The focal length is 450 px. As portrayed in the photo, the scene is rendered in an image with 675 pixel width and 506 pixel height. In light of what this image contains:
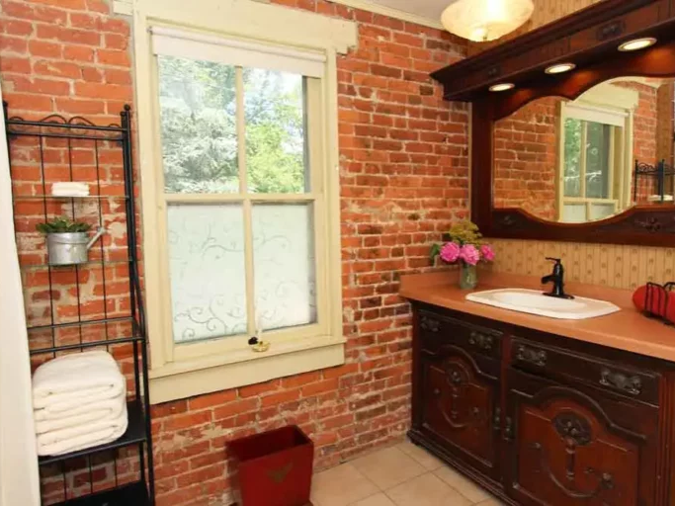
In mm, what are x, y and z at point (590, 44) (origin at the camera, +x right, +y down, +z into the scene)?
(1140, -937, 2012)

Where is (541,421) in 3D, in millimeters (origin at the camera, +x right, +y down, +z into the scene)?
(919, 760, 2018)

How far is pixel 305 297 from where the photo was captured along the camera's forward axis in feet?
8.52

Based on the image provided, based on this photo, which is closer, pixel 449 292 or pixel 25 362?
pixel 25 362

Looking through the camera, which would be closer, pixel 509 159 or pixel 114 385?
pixel 114 385

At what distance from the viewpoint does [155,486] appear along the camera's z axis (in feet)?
7.11

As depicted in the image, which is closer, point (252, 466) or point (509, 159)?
point (252, 466)

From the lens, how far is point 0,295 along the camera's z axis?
152 cm

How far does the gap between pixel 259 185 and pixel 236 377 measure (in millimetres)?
1012

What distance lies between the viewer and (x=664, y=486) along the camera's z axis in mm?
1605

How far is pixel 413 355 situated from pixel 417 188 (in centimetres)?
107

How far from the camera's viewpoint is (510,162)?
2815 millimetres

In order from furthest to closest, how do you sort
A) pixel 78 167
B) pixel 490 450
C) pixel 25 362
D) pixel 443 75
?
pixel 443 75 → pixel 490 450 → pixel 78 167 → pixel 25 362

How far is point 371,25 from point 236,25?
0.83 meters

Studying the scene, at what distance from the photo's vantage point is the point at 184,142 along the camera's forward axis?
7.29 feet

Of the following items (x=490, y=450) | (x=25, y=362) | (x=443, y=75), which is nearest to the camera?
(x=25, y=362)

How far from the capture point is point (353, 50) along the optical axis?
2562 mm

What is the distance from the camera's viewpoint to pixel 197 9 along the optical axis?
83.0 inches

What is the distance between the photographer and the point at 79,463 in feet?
6.57

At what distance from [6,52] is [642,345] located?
8.80 feet

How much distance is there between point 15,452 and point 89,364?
0.36 metres

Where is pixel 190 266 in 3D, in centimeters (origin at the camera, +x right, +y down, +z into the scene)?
(-74, 7, 226)

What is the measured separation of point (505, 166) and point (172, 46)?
202cm
